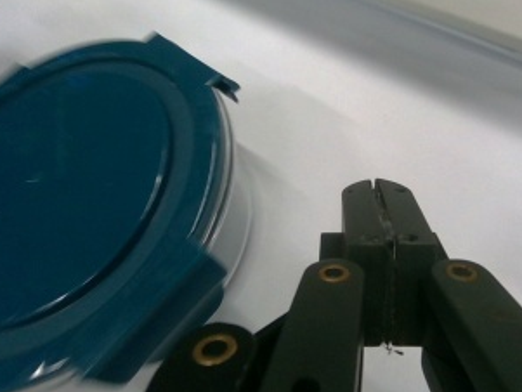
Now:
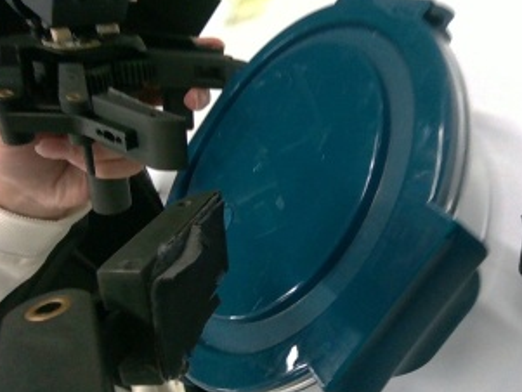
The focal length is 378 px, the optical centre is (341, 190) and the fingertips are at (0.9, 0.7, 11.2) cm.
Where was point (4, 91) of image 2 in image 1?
out of view
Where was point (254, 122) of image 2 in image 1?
[32, 129]
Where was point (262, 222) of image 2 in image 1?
[34, 232]
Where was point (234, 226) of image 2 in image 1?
[1, 234]
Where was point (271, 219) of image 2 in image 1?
[46, 231]
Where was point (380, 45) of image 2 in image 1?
[175, 96]
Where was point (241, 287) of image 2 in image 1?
out of view
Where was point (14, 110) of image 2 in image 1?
out of view
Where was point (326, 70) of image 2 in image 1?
[123, 103]
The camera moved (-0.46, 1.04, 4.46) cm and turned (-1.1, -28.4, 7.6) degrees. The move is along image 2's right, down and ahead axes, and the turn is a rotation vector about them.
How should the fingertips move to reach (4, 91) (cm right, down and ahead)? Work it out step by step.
In image 1: out of view, so can't triangulate
Estimated depth ~ 16.5 cm
Right of the camera = (x - centre x) * depth / focal length = (4 - 341) * 16.5 / 378 = -14.7 cm
Down from the camera = (y - centre y) * depth / focal length = (91 - 190) * 16.5 / 378 = -4.3 cm
Offset = (right, down, depth) - fingertips = (-14.7, -4.3, 16.5) - (0.9, 0.7, 11.2) = (-15.6, -5.0, 5.3) cm
Is that point where the fingertips would close? no
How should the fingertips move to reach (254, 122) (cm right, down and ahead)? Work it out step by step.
In image 1: (32, 129)
Lens distortion: small
Without the rotation = (32, 129) rotated by (1.1, 28.4, -7.6) degrees = (264, 157)
Parallax in y = 157 - 122 = 35 px
Pixels from centre = 157 - 190 = -33 px
Depth = (focal length * move down - pixels from centre * move ahead) / parallax = (378 * 1.04 - (-33) * 4.46) / 35 = (393.12 - (-147.18)) / 35 = 540.3 / 35 = 15.4 cm
Right of the camera = (x - centre x) * depth / focal length = (254 - 341) * 15.4 / 378 = -3.5 cm
Down from the camera = (y - centre y) * depth / focal length = (122 - 190) * 15.4 / 378 = -2.8 cm
Offset = (right, down, depth) - fingertips = (-3.5, -2.8, 15.4) - (0.9, 0.7, 11.2) = (-4.4, -3.5, 4.2) cm
Is that point where the fingertips would close? no
